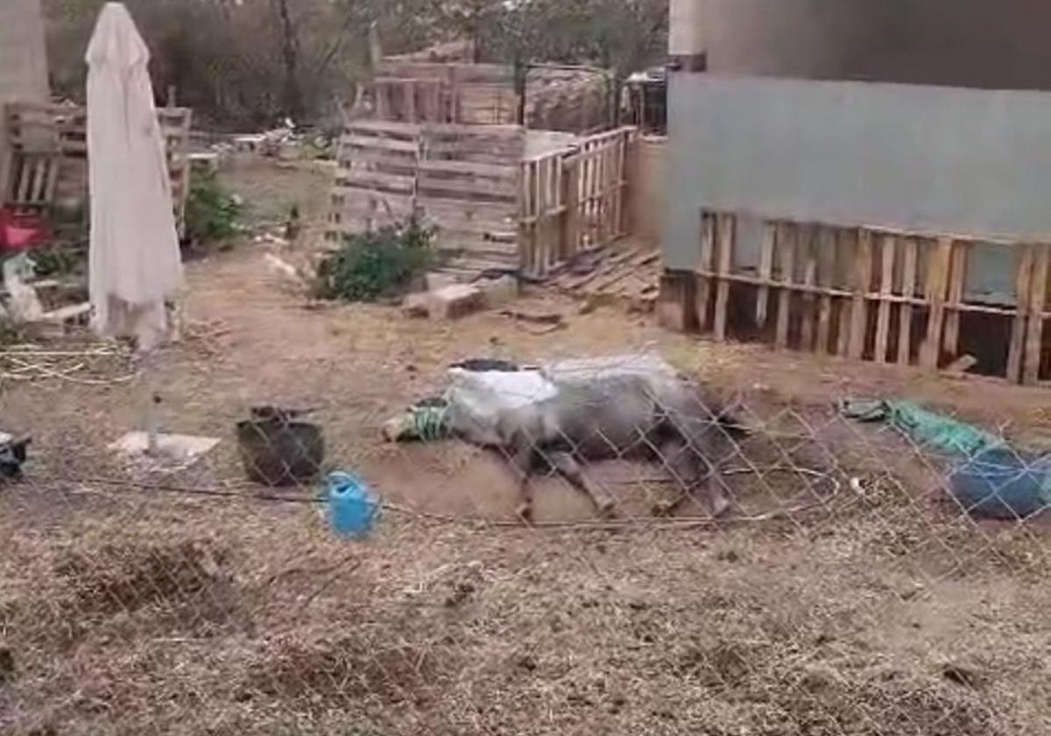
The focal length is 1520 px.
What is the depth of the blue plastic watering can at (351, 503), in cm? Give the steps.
Edge pixels: (350, 473), (350, 537)
True size: about 29.6 cm
Apparent size = 537 - 473 = 64 px
Depth = focal length * true size / apparent size = 1520 * 29.6 / 64 = 703.0 cm
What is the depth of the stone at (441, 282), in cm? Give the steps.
Edge pixels: (425, 283), (458, 280)
True size: about 26.5 cm
Apparent size = sqrt((458 - 425)^2 + (283 - 280)^2) = 33 px
Depth = focal length * true size / apparent size = 1520 * 26.5 / 33 = 1220.6 cm
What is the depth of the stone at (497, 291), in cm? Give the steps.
Edge pixels: (481, 292), (519, 284)
True size: about 30.3 cm
Apparent size = sqrt((519 - 481)^2 + (292 - 284)^2) = 39 px
Depth = focal length * true size / apparent size = 1520 * 30.3 / 39 = 1180.9 cm
